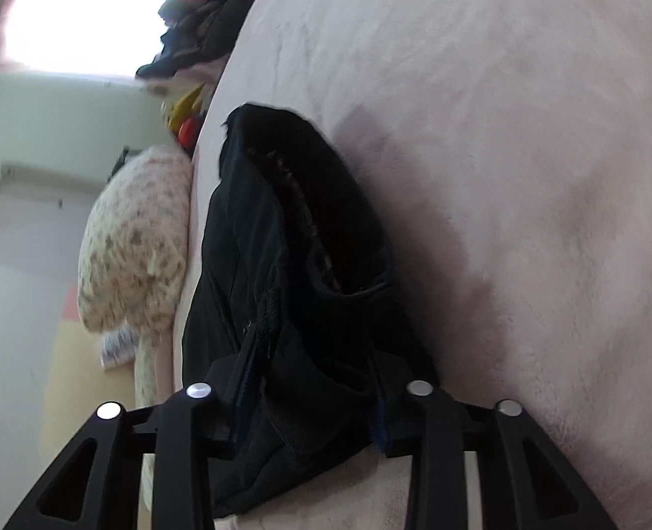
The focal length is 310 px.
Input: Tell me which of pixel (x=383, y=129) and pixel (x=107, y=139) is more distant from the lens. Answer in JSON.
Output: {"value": "pixel (x=107, y=139)"}
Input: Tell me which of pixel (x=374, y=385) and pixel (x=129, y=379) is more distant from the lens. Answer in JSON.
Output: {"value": "pixel (x=129, y=379)"}
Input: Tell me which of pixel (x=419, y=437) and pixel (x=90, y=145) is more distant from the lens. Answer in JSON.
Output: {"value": "pixel (x=90, y=145)"}
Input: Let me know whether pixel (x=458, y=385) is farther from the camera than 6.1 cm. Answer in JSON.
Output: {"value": true}
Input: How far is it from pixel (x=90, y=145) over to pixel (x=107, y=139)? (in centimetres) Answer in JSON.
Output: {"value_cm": 15.7}
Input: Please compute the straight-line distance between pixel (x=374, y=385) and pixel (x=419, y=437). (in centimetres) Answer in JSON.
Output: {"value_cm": 2.4}
